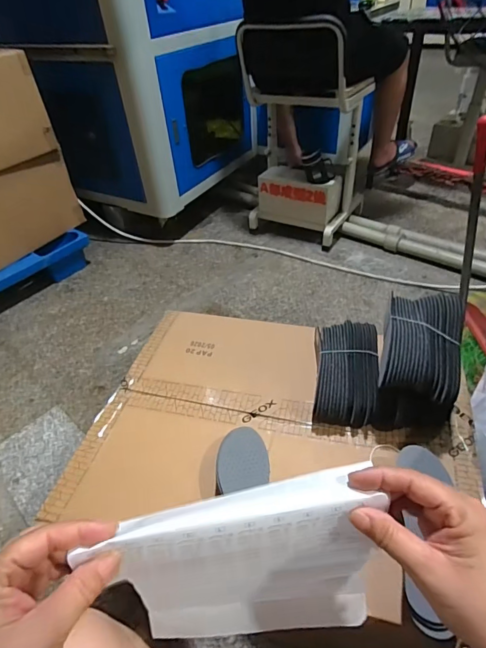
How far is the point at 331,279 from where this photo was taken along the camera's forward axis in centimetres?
157.0

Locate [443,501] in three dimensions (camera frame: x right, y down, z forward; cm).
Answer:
(12.7, 11.3, 24.8)

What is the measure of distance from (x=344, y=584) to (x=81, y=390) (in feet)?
3.306

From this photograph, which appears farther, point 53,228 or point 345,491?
point 53,228

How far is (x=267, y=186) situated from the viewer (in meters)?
1.742

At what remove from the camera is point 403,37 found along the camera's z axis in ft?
5.499

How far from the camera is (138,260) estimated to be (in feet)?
5.842

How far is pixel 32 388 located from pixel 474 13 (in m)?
2.568

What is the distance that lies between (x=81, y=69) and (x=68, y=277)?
2.610 feet

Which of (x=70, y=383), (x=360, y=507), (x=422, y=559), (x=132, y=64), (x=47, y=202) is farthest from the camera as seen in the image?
(x=47, y=202)

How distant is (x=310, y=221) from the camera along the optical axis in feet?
5.629

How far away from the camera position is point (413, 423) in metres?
0.606

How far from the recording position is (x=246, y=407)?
0.678 m

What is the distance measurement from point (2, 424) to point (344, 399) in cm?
100.4

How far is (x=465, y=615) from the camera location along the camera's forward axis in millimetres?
225

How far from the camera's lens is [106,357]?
1315mm

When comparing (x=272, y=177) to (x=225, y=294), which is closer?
(x=225, y=294)

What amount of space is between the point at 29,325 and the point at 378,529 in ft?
4.969

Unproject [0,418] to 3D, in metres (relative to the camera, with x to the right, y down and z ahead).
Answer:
(-0.708, 0.276, 1.137)

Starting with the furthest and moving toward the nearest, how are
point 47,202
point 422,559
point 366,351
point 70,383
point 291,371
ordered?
point 47,202
point 70,383
point 291,371
point 366,351
point 422,559

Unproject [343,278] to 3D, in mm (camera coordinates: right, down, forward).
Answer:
(403, -182, 1568)

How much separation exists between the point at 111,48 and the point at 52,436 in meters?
1.288

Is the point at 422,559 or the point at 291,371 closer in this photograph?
the point at 422,559
